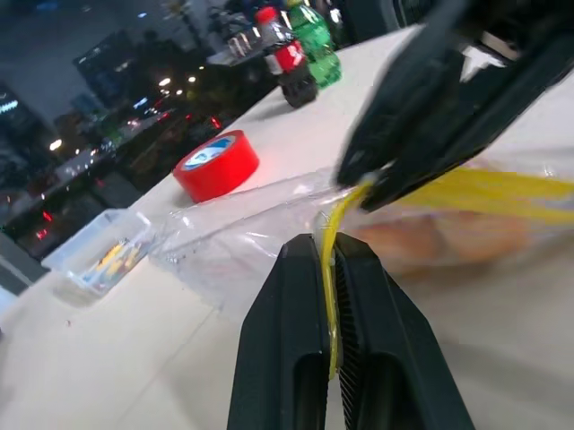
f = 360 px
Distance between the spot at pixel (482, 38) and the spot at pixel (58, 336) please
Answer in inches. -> 16.6 inches.
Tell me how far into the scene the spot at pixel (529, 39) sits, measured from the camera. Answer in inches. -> 3.7 inches.
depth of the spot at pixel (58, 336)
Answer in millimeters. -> 357 millimeters.
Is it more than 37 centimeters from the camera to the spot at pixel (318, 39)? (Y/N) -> Y.
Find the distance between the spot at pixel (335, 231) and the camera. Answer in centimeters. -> 8.9 centimeters.
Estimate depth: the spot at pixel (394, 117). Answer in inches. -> 3.8 inches.
